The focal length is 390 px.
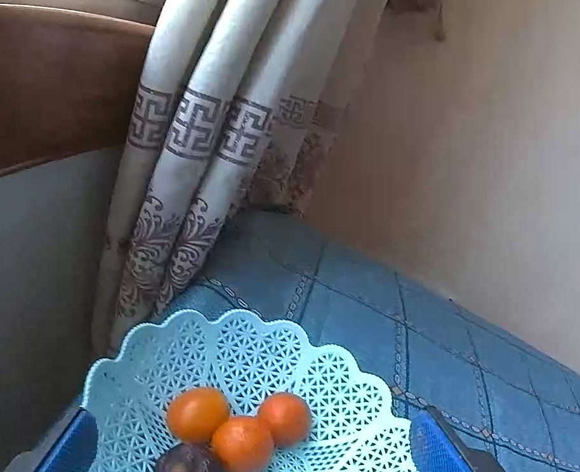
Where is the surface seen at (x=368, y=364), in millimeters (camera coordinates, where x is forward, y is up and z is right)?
(369, -125, 80)

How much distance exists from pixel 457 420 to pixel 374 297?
0.191 meters

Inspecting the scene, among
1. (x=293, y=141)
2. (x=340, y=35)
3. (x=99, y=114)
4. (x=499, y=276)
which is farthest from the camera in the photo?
(x=499, y=276)

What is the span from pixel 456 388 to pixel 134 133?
0.420 m

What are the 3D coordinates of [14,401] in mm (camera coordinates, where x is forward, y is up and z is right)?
(276, -145, -257)

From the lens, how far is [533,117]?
3.323ft

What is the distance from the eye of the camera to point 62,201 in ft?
0.922

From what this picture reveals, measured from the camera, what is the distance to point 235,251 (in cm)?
43.0

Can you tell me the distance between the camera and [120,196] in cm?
31.1

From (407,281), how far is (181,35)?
49.1cm

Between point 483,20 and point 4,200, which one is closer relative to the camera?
point 4,200

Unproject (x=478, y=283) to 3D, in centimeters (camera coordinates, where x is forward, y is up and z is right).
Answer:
(119.7, -13.3, 63.3)

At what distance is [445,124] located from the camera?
108.9 cm

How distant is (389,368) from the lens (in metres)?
0.378

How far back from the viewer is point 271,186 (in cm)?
65.1

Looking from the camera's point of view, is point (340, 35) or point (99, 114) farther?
point (340, 35)

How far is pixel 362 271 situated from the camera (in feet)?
1.828

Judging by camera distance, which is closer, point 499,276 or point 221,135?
point 221,135

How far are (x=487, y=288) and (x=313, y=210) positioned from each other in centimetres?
63.8

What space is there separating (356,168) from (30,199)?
1.038m

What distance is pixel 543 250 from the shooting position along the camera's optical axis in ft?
3.645

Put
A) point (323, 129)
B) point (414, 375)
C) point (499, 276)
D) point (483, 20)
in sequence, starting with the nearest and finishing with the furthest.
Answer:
point (414, 375) < point (323, 129) < point (483, 20) < point (499, 276)

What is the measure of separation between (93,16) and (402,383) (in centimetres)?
42.2
